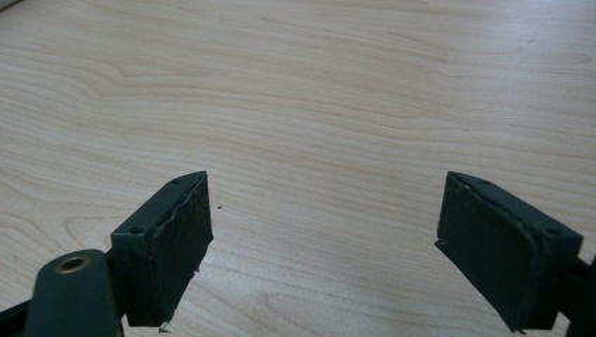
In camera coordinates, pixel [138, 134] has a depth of 198 mm.
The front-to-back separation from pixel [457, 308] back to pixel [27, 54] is 146 mm.
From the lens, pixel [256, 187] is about 166 mm away.
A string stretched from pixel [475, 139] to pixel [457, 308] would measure 98 mm.
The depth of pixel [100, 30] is 287 mm.
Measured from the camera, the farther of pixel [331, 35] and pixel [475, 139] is pixel [331, 35].
